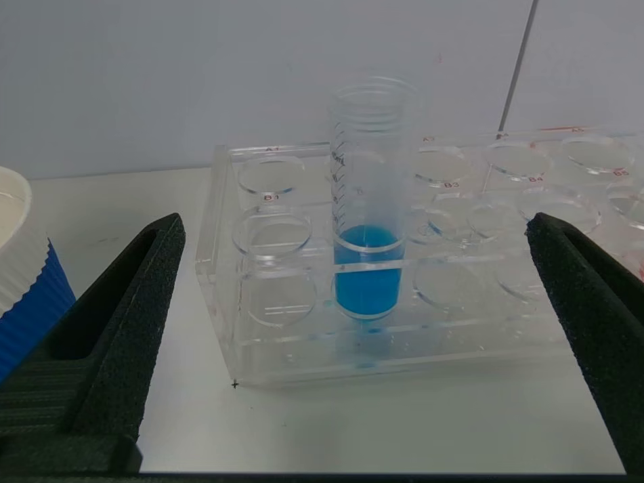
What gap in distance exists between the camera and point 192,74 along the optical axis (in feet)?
0.923

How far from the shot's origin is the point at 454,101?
309mm

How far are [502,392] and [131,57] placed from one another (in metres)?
0.285

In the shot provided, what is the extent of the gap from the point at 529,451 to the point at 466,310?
0.238ft

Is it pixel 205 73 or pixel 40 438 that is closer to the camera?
pixel 40 438

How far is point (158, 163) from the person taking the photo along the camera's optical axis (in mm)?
330

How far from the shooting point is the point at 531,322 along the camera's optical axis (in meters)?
0.232

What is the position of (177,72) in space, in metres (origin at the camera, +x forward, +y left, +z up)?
(0.280, 0.093, 0.109)

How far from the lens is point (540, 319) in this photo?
0.233 metres

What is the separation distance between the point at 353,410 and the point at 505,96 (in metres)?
0.242

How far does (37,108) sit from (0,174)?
132 millimetres

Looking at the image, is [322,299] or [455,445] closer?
[455,445]

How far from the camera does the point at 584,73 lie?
1.002 ft

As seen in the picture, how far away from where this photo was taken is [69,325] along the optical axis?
8.0 centimetres

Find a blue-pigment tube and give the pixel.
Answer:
(368, 221)

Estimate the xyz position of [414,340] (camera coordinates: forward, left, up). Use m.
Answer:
(0.227, -0.048, -0.051)

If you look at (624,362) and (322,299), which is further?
(322,299)

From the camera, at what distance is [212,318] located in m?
0.228
